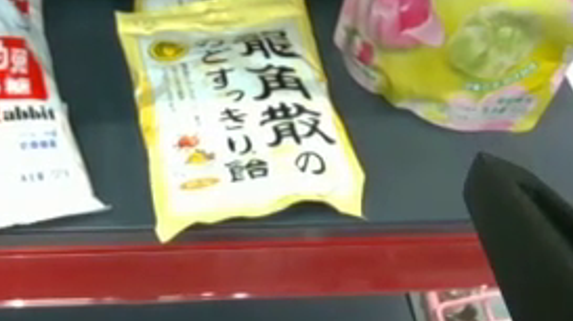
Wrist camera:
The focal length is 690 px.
camera range to the surface at (427, 120) (mm):
423
camera range to the surface at (311, 40) (mm):
433
camera range to the surface at (508, 99) (mm):
409
camera range to the surface at (120, 53) (mm):
416
camera range to the surface at (439, 210) (mm):
381
camera range to the surface at (49, 181) (mm):
321
